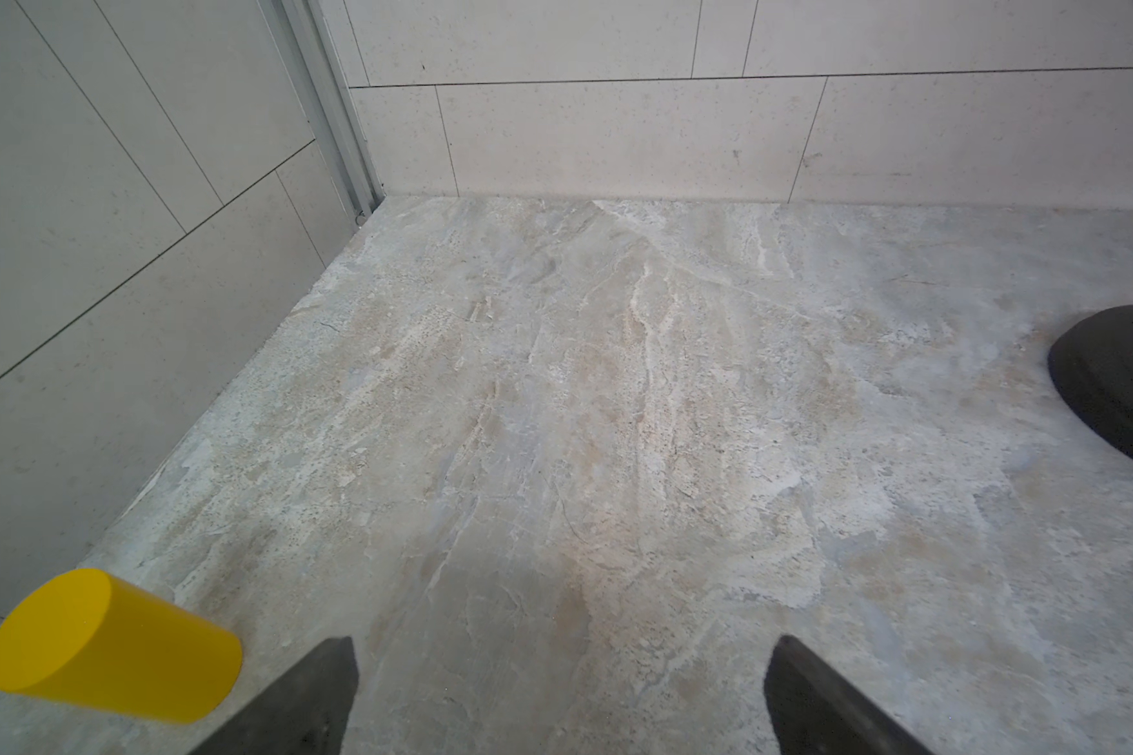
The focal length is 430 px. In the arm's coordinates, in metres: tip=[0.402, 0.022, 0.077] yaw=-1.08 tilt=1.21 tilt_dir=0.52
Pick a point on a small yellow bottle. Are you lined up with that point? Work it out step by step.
Small yellow bottle: pixel (113, 647)
Where the gripper would land if lowered straight down: (573, 711)
Offset right in the picture ≈ -0.124 m
Offset up in the picture ≈ 0.007 m
Picture right, in the arm's axes = (cos(yaw), sin(yaw)) = (cos(-1.08), sin(-1.08)) = (0.471, -0.882)
Picture up, in the arm's axes = (-sin(yaw), cos(yaw)) = (0.882, 0.471)
Move = offset right × picture right + offset up × picture up = -0.124 × (0.471, -0.882) + 0.007 × (0.882, 0.471) = (-0.052, 0.113) m
Target = tip + move = (0.402, 0.022) + (-0.052, 0.113) = (0.350, 0.135) m
Distance to move = √((-0.052)² + 0.113²) = 0.124 m
Lined up (within 0.02 m)? 0.124 ≥ 0.02, so no
